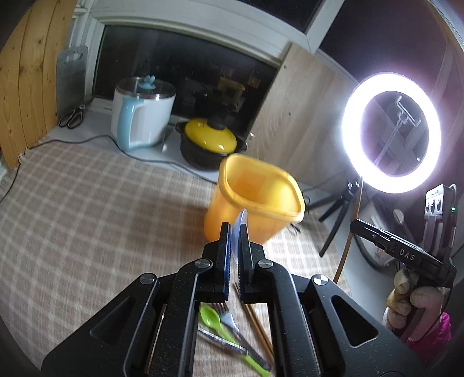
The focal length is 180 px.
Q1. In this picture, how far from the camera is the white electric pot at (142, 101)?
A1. Close to 12.8 in.

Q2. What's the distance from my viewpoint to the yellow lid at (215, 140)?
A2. 16.4 in or so.

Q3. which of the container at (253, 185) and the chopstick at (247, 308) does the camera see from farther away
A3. I'd go with the container.

